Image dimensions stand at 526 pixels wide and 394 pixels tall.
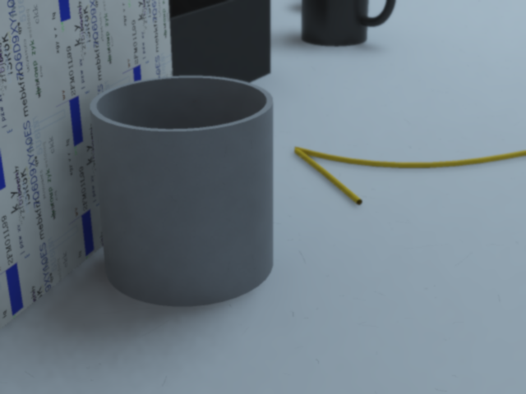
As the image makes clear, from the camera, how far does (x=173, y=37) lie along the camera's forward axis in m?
0.61

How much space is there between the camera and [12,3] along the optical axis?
0.34 meters

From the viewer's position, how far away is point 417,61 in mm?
782

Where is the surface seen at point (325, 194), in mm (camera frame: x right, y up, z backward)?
(38, 1, -499)

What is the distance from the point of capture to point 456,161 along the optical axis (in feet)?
1.76

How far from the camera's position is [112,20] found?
0.41 meters

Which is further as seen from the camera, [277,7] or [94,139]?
[277,7]

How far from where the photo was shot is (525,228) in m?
0.46

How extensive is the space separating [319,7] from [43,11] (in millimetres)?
500

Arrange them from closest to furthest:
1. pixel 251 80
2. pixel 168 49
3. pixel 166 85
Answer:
pixel 166 85 < pixel 168 49 < pixel 251 80

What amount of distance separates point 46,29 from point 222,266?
13.3 cm

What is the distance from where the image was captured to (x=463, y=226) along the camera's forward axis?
459mm

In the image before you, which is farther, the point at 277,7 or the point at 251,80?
the point at 277,7

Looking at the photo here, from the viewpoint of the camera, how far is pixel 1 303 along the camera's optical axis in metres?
0.36

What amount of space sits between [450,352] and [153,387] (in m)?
0.13

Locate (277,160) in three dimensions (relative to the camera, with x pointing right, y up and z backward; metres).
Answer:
(0.010, 0.025, -0.551)

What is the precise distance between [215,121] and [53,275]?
4.48 inches
